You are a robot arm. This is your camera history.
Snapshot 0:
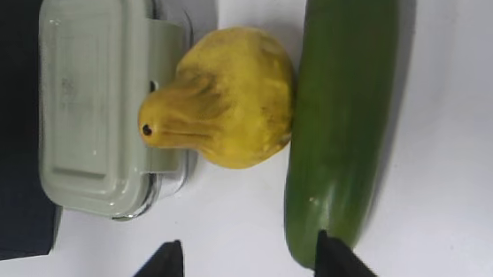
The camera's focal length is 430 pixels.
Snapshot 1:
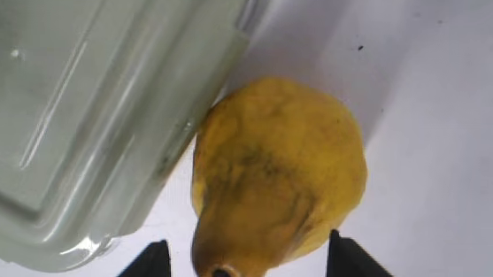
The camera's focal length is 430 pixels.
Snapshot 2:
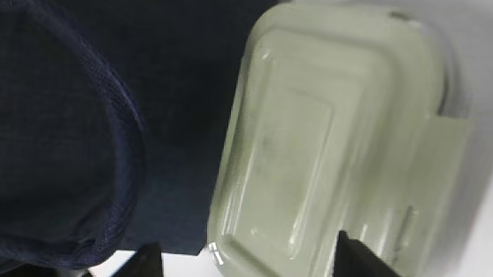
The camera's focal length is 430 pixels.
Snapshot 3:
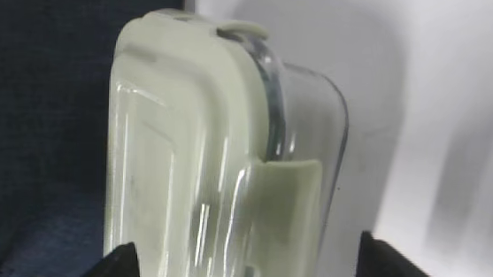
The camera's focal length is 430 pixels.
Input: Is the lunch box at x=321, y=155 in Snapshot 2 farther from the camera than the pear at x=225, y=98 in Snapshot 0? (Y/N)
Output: N
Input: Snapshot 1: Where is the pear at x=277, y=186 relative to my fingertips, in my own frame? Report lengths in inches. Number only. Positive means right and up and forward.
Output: (0.4, 0.5, 0.9)
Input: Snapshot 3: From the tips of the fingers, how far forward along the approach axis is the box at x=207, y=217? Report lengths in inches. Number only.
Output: 0.5
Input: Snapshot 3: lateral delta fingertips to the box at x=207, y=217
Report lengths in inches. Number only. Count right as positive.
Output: -0.5
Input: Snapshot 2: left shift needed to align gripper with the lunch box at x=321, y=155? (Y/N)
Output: N
